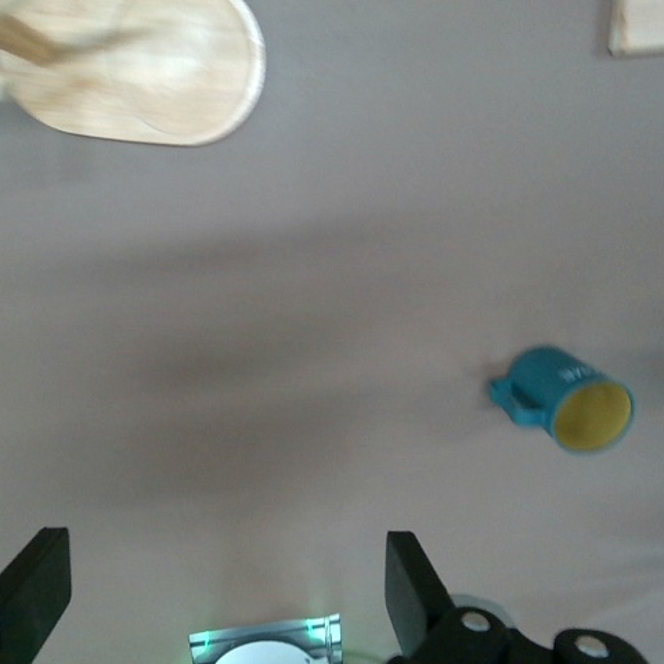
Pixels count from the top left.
Relative to the gripper, the cup is on the right.
From the lens, the cup is about 51.0cm away.
The gripper-frame vertical offset from the gripper line to the wooden cutting board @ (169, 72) comes out to 26.1cm up.
Centering the tool tip on the wooden cutting board calls for a sideways translation of 7.1cm to the left.
Depth-wise, along the approach, the wooden cutting board lies in front of the fingers by 31.1cm.
